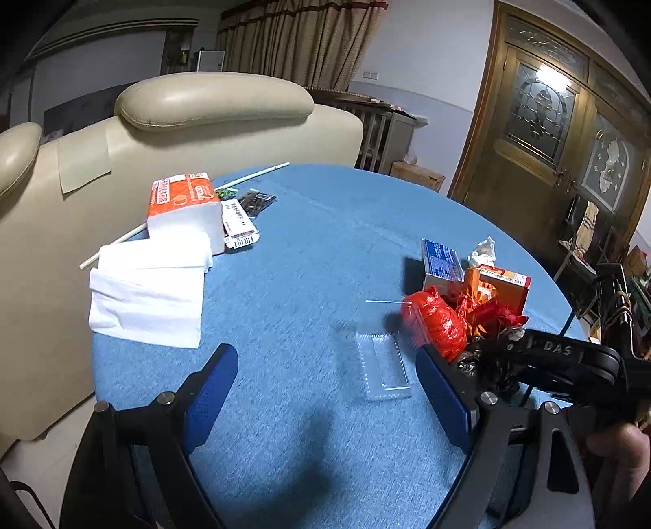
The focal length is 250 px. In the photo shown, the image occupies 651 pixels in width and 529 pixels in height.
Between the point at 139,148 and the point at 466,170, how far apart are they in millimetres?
2615

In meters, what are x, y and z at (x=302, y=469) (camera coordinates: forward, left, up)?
(0.132, 0.015, -0.127)

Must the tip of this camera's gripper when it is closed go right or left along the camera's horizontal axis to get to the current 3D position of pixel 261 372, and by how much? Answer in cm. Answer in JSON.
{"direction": "left", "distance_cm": 5.0}

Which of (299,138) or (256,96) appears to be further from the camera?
(299,138)

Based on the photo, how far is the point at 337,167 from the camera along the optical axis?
0.682m

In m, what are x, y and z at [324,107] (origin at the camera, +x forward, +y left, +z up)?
(0.716, 0.000, 0.594)

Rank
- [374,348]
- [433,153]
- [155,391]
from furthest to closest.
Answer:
[433,153] → [374,348] → [155,391]

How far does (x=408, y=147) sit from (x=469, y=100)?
0.863 metres

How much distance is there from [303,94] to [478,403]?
0.742 m

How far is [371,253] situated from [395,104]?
8.523ft

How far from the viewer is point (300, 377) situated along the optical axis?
0.620 ft

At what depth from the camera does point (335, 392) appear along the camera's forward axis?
184 mm

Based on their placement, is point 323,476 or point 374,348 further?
point 374,348

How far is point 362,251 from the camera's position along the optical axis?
34.6cm

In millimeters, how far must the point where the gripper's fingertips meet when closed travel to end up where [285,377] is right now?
77

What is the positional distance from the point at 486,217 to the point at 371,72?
200.9cm

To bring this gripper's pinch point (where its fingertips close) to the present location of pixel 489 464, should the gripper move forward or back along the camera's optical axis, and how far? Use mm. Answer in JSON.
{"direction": "back", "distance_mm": 91}

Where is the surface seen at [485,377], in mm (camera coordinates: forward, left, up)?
(182, -148, -90)

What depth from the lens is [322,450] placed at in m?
0.145

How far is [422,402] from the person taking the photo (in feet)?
0.602

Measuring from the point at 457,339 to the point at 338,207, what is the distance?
32.8cm

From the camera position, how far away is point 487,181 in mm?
1986

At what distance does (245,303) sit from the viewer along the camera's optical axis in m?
0.239

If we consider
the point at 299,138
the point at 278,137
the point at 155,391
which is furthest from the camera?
the point at 299,138

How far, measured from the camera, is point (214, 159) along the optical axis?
469 mm

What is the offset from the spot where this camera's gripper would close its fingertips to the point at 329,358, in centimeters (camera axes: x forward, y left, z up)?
(7.7, -0.5, -3.3)

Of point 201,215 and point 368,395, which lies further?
point 201,215
